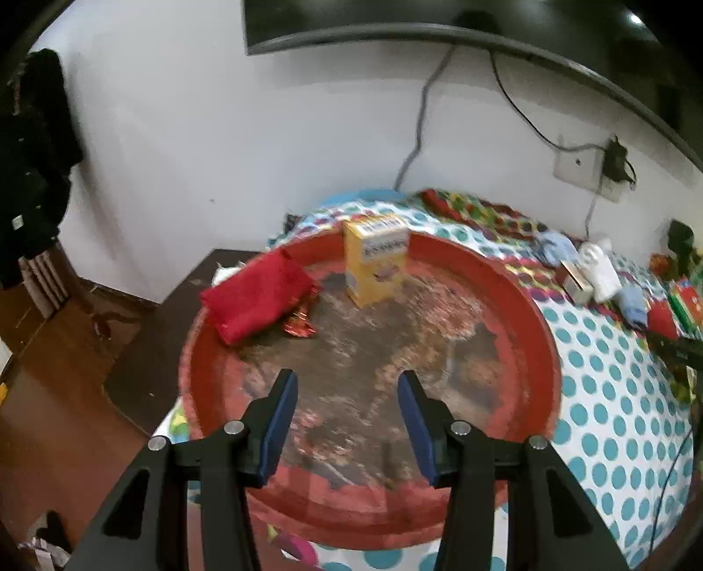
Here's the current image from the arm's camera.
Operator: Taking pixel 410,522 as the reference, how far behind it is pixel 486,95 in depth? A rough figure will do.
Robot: Roughly 6 in.
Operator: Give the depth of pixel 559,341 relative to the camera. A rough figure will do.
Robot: Its depth is about 9 in.
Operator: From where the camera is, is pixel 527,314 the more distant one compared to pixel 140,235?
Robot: no
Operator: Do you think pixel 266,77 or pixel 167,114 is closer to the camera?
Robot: Pixel 266,77 is closer to the camera.
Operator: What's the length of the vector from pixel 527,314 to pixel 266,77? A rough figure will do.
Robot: Around 21 in.
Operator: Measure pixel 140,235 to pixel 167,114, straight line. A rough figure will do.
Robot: That's roughly 20 in.
